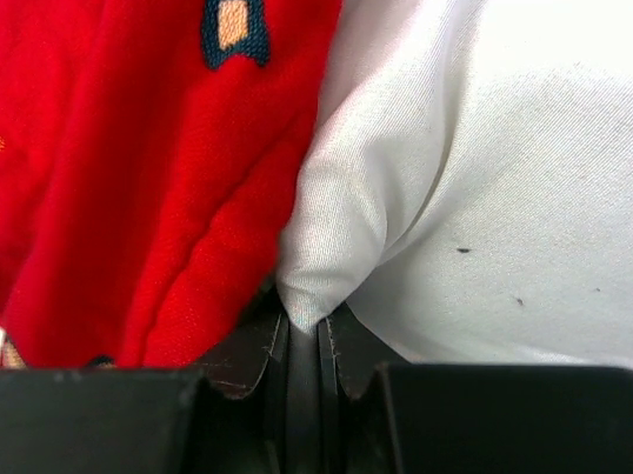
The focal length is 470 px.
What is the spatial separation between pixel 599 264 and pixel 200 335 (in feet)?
0.347

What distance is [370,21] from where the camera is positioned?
12.4 centimetres

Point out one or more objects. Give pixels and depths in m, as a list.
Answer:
- pillowcase (132,147): 0.149 m
- pillow (520,159): 0.121 m

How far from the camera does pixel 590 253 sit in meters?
0.122

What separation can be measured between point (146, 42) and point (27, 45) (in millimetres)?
71

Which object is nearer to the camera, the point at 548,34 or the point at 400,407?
the point at 400,407

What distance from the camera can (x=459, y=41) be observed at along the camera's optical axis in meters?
0.117

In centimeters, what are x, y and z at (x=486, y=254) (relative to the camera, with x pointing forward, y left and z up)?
(12.9, -4.7, -0.5)

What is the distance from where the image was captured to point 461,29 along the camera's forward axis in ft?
0.382

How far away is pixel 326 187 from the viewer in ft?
0.382

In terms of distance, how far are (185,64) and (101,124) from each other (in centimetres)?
3.5

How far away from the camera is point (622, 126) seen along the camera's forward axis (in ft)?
0.368

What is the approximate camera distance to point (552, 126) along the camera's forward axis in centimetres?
11.7

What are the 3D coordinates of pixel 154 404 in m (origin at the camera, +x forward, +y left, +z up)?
(0.034, 0.012, -0.012)

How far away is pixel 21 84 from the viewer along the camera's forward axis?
0.569 ft

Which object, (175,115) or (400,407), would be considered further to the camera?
(175,115)

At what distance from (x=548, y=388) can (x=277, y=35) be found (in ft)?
0.385

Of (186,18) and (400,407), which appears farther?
(186,18)
